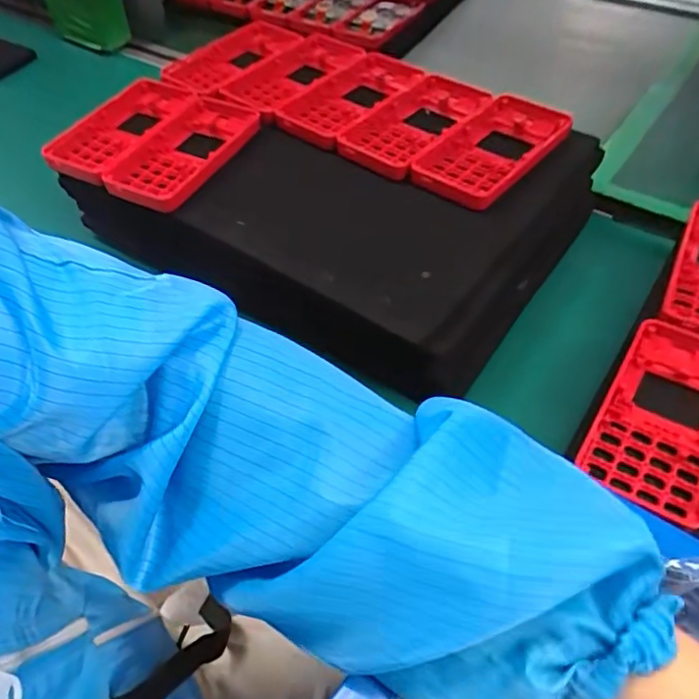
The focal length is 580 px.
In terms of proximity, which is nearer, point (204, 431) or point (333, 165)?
point (204, 431)

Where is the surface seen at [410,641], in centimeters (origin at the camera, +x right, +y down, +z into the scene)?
(2.0, 9.6, 18.4)

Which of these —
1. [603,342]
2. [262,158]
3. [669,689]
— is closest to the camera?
[669,689]

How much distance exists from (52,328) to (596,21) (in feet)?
2.497

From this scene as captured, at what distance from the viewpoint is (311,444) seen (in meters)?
0.212

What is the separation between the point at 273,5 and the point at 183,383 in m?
0.682

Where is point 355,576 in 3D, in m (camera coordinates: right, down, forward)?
(0.002, 0.075, 0.186)

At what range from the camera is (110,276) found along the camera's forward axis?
0.223 m

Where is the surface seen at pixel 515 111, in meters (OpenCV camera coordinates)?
(0.122, -0.176, 0.458)

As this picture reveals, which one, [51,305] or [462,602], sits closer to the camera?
[462,602]

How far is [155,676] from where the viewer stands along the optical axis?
0.379 m

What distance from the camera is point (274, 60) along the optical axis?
52.0cm

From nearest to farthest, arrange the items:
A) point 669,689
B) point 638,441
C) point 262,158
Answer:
point 669,689 → point 638,441 → point 262,158

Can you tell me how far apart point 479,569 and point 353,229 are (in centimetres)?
32.2

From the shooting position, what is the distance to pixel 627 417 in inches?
13.01

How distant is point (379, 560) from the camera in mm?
182

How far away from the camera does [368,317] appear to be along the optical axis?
34.0 cm

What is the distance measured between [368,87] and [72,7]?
40.8 centimetres

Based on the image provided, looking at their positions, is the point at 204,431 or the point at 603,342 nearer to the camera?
the point at 204,431

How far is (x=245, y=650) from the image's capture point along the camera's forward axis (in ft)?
1.667

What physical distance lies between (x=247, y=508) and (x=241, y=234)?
228 mm

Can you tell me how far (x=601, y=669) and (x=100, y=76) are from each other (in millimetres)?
788

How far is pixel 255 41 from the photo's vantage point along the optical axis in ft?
1.738
